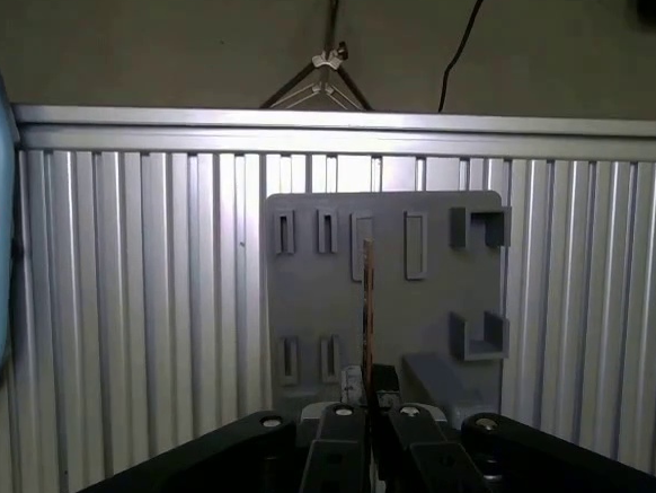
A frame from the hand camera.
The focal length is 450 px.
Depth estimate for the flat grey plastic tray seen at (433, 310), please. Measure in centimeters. 39.3 cm
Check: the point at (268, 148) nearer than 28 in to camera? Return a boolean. true
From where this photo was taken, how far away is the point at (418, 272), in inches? 15.1 in
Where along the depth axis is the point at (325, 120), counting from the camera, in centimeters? 38.4 cm
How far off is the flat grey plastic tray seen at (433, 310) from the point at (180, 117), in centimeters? 27.3 cm
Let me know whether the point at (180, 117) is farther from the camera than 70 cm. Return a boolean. false
